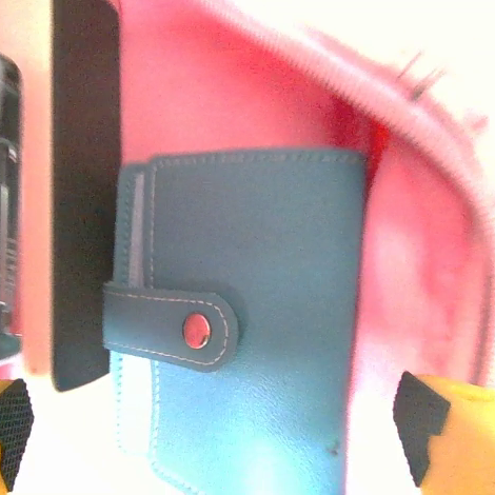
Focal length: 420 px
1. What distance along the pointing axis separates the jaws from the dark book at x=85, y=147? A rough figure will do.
7 centimeters
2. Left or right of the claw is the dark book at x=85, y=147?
left
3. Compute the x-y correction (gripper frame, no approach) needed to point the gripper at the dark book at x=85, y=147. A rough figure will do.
left: 4 centimeters, then up: 4 centimeters
